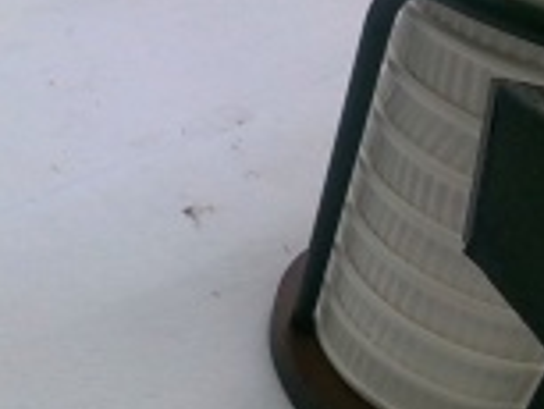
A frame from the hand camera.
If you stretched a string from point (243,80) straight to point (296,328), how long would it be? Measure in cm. Roughly 18.2 cm.
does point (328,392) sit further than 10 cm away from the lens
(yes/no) Yes.
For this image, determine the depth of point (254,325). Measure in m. Roughly 0.260 m.
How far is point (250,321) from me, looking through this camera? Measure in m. Roughly 0.260 m.
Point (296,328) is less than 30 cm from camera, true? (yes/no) Yes.
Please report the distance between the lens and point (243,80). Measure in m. Roughly 0.397 m.
